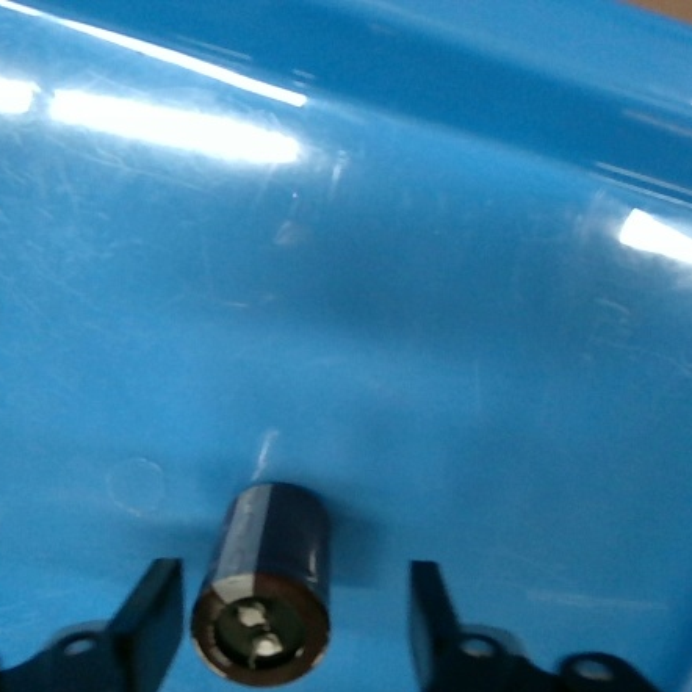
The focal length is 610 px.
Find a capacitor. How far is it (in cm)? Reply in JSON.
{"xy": [259, 617], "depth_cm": 12.9}
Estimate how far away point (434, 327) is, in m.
0.151
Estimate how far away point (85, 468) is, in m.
0.162
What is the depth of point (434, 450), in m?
0.161
